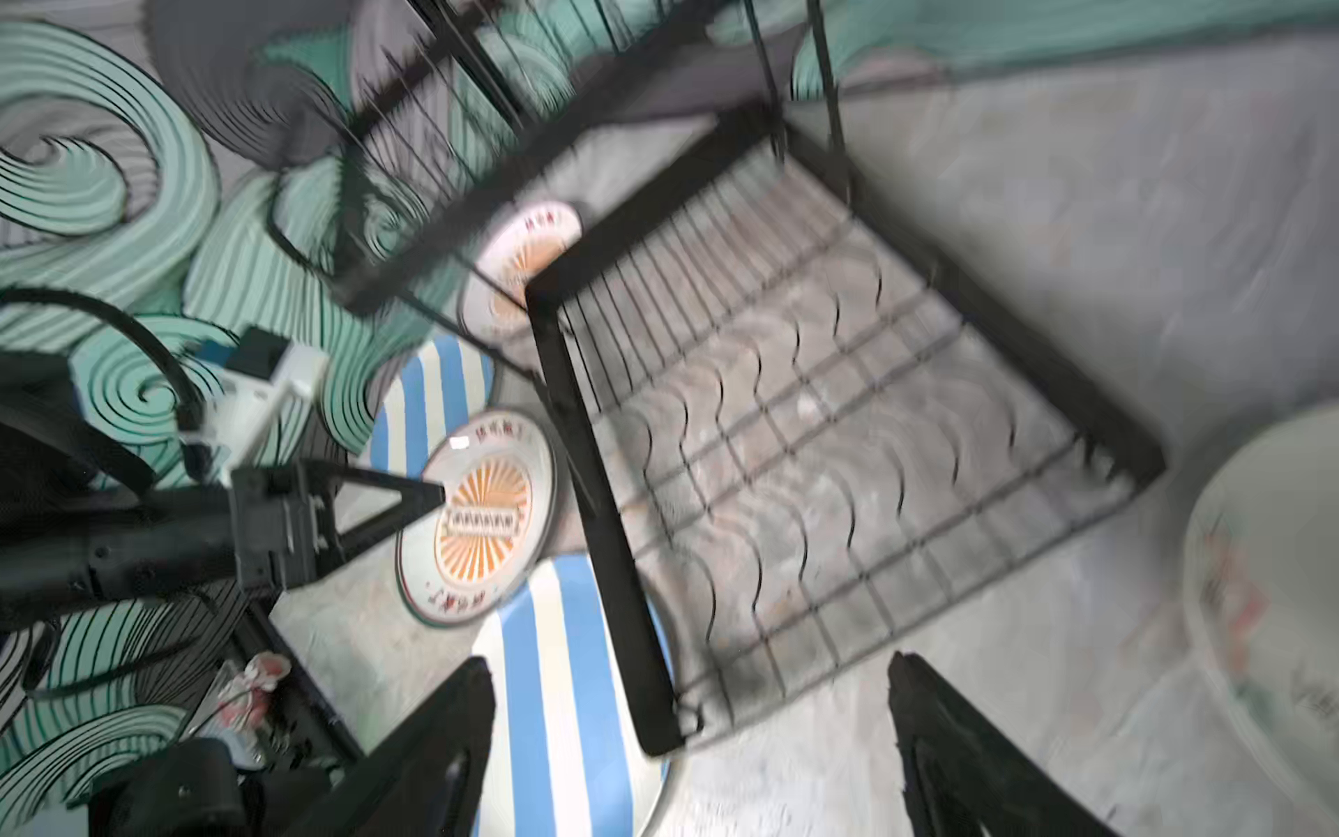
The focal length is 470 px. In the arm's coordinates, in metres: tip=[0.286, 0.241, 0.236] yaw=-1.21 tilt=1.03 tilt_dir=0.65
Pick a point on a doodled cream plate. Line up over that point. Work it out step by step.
Doodled cream plate: at (467, 553)
Where the gripper would land: (852, 681)
Error right in the image ≈ -0.342 m
Error up in the image ≈ 0.103 m
Image right, in the arm's axes = (cos(yaw), sin(yaw)) = (cos(-1.21), sin(-1.21)) = (0.353, -0.936)
Image up, in the arm's axes = (-sin(yaw), cos(yaw)) = (0.936, 0.353)
Move = error right × image right + error up × image up = -0.342 × (0.353, -0.936) + 0.103 × (0.936, 0.353) = (-0.024, 0.356) m
Target = tip + move = (0.286, 0.241) + (-0.024, 0.356) = (0.262, 0.597) m
Length of the move = √((-0.024)² + 0.356²) = 0.357 m
Lined up before moving (within 0.02 m)? 0.357 ≥ 0.02, so no
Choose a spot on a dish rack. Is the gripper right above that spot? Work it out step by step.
Dish rack: at (830, 437)
Where the gripper would land: (852, 681)
Error right in the image ≈ 0.009 m (measured in the arm's xy plane; from this camera angle, the point appears left of the landing spot)
Error up in the image ≈ 0.143 m
Image right, in the arm's axes = (cos(yaw), sin(yaw)) = (cos(-1.21), sin(-1.21)) = (0.353, -0.936)
Image up, in the arm's axes = (-sin(yaw), cos(yaw)) = (0.936, 0.353)
Move = error right × image right + error up × image up = 0.009 × (0.353, -0.936) + 0.143 × (0.936, 0.353) = (0.137, 0.042) m
Target = tip + move = (0.286, 0.241) + (0.137, 0.042) = (0.423, 0.283) m
Length of the move = √(0.137² + 0.042²) = 0.143 m
Lined up (within 0.02 m)? 0.143 ≥ 0.02, so no
